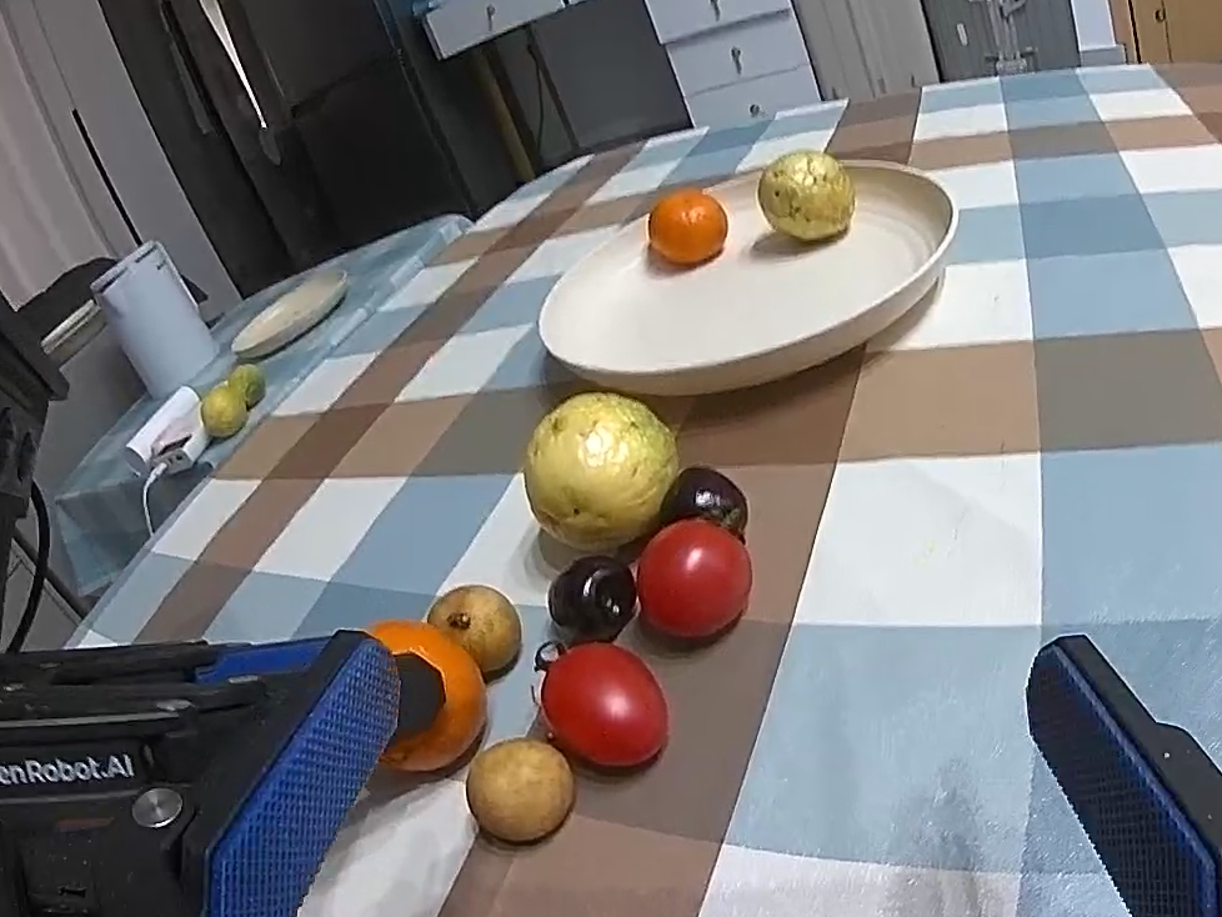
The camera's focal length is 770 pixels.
estimated 3D distance, the red tomato located at (694, 574) to the yellow-green fruit located at (597, 455)	5cm
closer to camera (the red tomato located at (694, 574) vs the white plate located at (291, 315))	the red tomato
object width the yellow-green fruit located at (597, 455)	4cm
